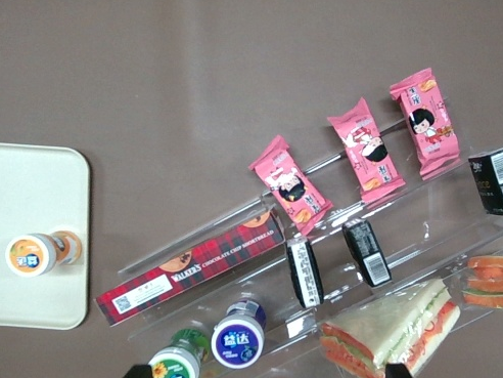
Sliding the tartan biscuit box at (196, 271) over to the bulkier wedge sandwich would move it in the image in this vertical direction: down.
In this picture, the bulkier wedge sandwich is positioned, with respect to the tartan biscuit box at (196, 271), to the right.
